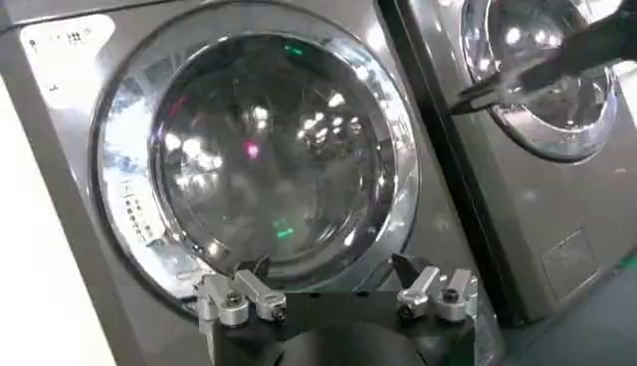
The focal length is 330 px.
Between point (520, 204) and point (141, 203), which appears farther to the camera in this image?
point (520, 204)

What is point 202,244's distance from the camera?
540 mm

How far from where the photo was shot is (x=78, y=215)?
47.8 cm

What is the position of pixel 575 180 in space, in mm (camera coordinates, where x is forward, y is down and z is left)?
(860, -18, -676)

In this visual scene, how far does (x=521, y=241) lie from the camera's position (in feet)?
2.553

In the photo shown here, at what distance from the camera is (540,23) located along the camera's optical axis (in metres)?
0.998

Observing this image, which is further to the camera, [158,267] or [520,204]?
[520,204]

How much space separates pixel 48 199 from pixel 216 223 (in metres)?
0.248

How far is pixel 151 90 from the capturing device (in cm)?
50.5

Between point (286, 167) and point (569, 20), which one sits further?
point (569, 20)

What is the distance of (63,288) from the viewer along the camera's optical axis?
49.4cm

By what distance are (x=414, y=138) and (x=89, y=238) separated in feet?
1.983

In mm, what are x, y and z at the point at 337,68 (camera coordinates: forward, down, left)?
(620, -225, -35)

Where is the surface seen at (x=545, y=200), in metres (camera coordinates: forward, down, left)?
(0.814, 0.033, -0.565)

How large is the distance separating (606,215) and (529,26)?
593mm

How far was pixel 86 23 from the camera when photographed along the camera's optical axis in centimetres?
48.7

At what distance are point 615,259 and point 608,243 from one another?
4.6cm

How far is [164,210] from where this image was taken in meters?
0.511

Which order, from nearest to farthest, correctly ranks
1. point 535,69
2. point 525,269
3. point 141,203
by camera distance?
point 535,69 < point 141,203 < point 525,269

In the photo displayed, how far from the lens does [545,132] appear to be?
33.14 inches

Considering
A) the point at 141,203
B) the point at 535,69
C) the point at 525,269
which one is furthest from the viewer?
the point at 525,269

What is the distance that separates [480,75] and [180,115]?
2.367 ft

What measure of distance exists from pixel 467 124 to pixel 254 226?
0.564 meters
